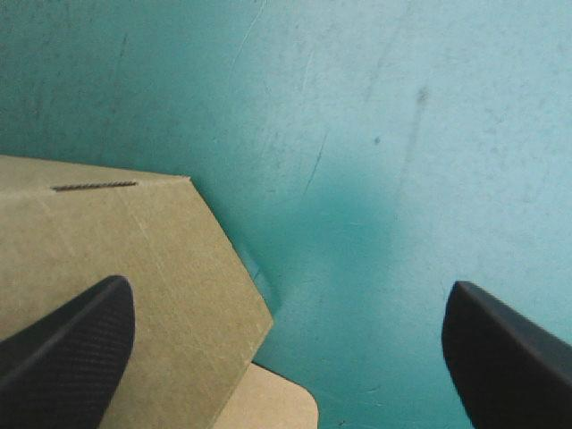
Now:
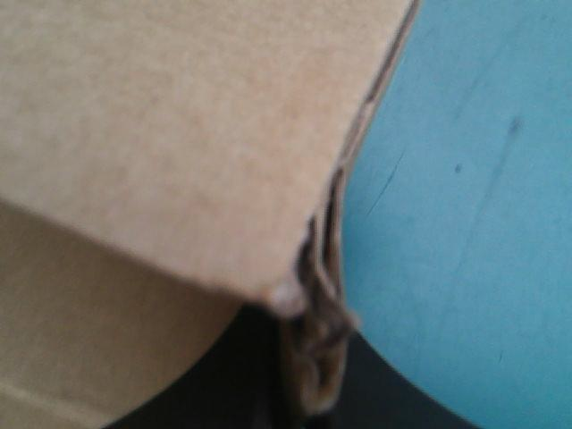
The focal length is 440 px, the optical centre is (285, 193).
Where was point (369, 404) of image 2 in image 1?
on the gripper
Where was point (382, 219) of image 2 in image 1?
[318, 195]
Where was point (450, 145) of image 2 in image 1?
[366, 121]
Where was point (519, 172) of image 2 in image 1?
[432, 135]
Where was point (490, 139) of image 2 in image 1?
[401, 110]
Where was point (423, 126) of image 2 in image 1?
[340, 108]
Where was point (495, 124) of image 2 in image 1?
[404, 96]
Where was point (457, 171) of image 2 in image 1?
[376, 142]
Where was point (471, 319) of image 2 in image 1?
[410, 273]
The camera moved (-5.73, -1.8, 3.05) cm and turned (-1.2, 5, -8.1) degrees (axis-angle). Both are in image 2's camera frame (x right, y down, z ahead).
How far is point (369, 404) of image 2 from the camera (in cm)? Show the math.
Match in image 1: it moves with the camera, so can't triangulate
Depth by eye ≈ 6.5 cm
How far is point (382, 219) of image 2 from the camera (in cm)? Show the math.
Match in image 1: (318, 195)
Lens distortion: small
Corrected for the turn = (318, 195) rotated by (1.2, -5, 8.1) degrees = (280, 188)
Shift in x = 280 - 382 = -102 px
Pixels from centre = 280 - 285 = -5 px
Depth = (focal length × move right - pixels from centre × move ahead) / shift = (440 × (-5.73) - (-5) × 3.05) / (-102) = (-2521.2 - (-15.25)) / (-102) = -2505.95 / (-102) = 24.6 cm
